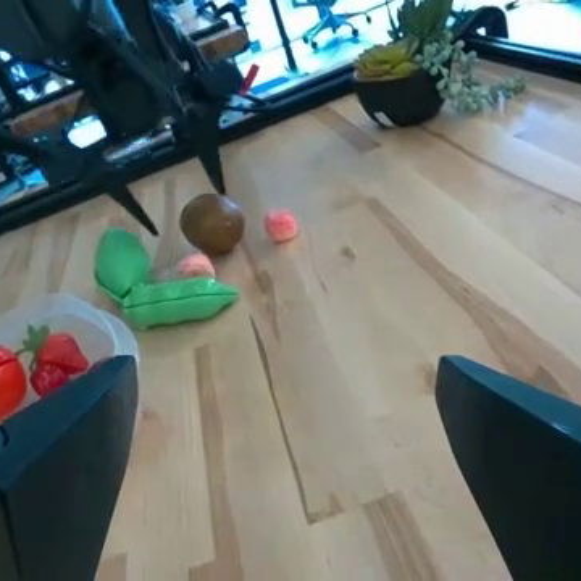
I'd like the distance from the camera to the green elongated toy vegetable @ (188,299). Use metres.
0.376
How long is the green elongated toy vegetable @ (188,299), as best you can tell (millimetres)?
88
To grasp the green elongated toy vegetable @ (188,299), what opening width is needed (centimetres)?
2.9
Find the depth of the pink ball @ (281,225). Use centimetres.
42.6
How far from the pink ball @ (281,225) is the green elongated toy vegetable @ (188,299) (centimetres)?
10.4
